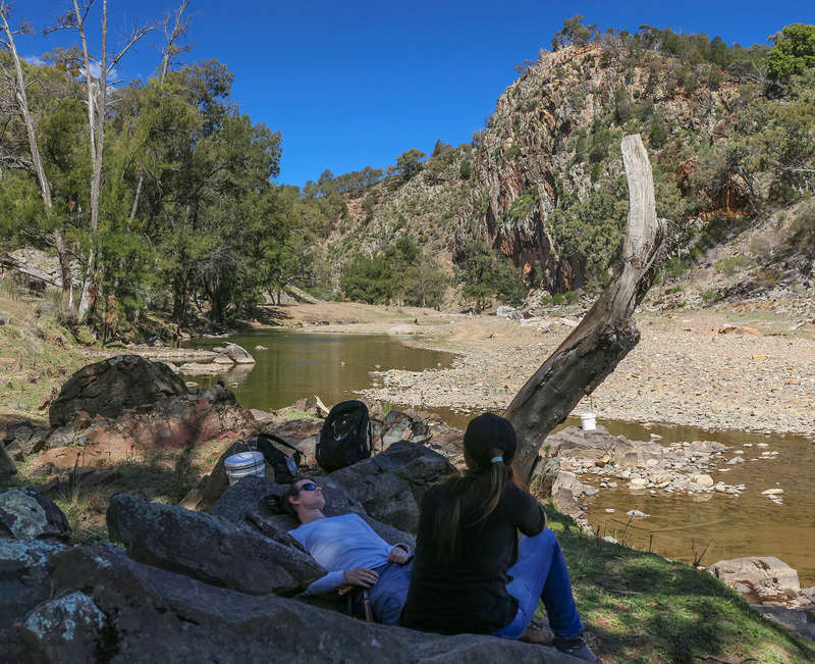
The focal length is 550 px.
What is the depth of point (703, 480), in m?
8.12
